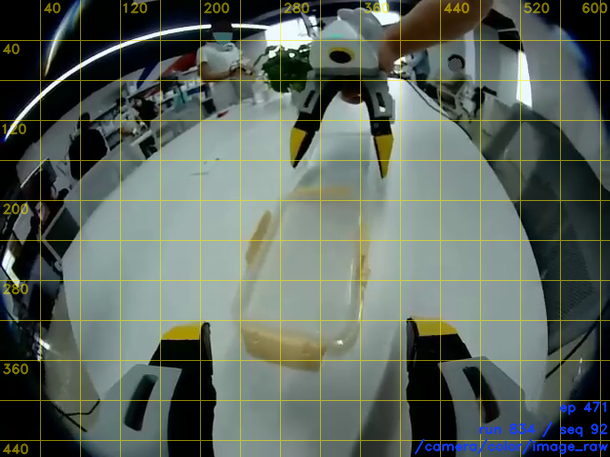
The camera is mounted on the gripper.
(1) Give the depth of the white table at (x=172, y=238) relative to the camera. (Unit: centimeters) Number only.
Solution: 24.3
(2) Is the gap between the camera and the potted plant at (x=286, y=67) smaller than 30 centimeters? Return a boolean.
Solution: false
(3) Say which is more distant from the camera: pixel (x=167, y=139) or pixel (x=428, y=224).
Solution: pixel (x=167, y=139)
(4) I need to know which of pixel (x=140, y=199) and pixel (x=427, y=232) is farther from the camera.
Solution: pixel (x=140, y=199)
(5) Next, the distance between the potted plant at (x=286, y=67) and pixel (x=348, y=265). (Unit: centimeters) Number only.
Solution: 77.2
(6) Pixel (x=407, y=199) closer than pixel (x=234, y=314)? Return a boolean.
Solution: false
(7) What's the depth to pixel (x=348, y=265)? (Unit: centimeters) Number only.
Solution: 18.0
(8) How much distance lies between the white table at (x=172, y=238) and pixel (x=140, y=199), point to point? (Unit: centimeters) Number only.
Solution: 27.1
